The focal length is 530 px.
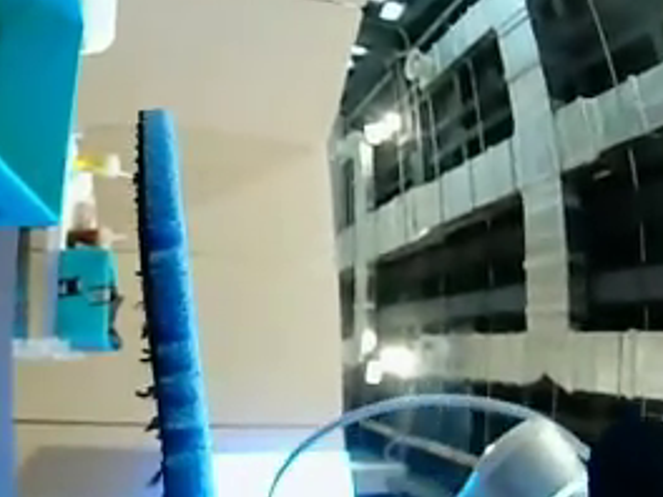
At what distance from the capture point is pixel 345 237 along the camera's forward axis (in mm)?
7096

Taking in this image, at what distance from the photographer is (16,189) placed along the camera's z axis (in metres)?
0.404

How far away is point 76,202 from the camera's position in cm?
170.6

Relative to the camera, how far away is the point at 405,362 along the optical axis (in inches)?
247.97

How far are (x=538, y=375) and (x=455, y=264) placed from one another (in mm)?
1692

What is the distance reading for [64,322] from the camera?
147.8 centimetres

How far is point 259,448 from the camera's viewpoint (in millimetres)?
2228

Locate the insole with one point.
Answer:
[182, 440]

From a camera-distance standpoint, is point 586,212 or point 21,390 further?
point 586,212

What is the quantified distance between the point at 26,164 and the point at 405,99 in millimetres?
6476

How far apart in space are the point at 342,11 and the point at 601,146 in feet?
9.819

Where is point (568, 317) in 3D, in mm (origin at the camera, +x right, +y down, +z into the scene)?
(2184, 503, 4498)

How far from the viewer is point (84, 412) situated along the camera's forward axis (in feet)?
6.557

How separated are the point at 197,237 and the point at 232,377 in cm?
67.9

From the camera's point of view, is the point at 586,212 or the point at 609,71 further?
the point at 586,212

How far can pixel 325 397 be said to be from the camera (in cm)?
240.3

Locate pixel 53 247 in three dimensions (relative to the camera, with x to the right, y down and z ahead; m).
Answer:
(-0.860, -0.033, 1.513)

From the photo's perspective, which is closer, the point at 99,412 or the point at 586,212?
the point at 99,412
